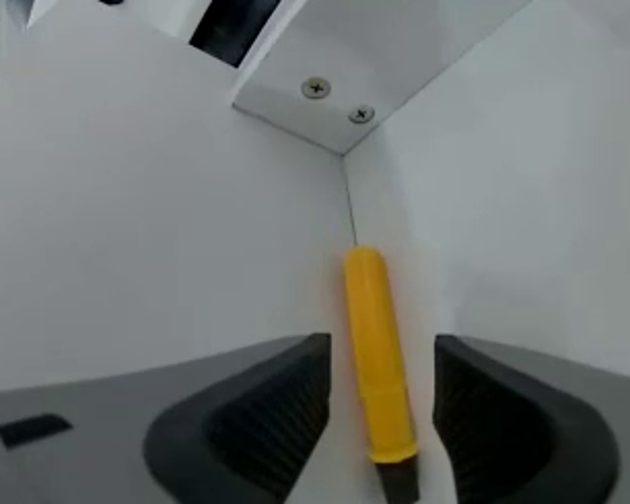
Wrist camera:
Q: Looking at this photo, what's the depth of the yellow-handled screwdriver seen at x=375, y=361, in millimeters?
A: About 148mm
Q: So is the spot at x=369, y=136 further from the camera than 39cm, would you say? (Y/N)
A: N
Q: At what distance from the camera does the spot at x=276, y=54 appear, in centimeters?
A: About 14cm
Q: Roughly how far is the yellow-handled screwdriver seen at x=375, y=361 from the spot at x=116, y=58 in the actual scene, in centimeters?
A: About 20cm
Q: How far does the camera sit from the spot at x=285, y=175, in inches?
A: About 7in
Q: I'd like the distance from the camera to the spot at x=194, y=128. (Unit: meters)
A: About 0.15m
